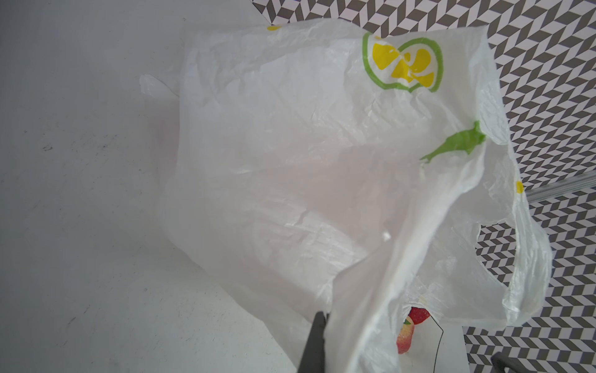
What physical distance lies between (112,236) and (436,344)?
0.65 meters

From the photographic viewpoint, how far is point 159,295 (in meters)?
0.17

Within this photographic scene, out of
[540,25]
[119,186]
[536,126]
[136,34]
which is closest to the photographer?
[119,186]

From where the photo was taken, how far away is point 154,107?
20.9 centimetres

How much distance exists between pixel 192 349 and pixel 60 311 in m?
0.09

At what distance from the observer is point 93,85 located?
0.603 feet

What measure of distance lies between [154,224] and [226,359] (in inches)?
5.20

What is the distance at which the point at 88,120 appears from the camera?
6.84 inches

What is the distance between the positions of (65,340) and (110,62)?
214 mm

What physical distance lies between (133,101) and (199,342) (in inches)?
8.54

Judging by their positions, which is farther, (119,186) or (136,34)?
(136,34)

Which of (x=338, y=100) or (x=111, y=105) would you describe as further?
(x=111, y=105)

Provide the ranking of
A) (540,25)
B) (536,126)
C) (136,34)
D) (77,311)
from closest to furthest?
(77,311), (136,34), (540,25), (536,126)

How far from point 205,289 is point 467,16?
1.997 ft

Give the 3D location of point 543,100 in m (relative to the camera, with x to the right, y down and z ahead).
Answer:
(0.570, -0.185, 0.492)

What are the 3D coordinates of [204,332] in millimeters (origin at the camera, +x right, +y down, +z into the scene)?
(-88, 124, 185)

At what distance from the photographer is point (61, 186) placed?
0.499 feet

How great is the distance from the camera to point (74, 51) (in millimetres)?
183

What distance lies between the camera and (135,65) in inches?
8.33

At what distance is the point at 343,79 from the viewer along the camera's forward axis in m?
0.14

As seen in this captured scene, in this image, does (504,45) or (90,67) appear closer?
(90,67)

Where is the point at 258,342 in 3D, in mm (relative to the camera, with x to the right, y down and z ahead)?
(-47, 153, 215)

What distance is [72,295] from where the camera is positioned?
14.0cm
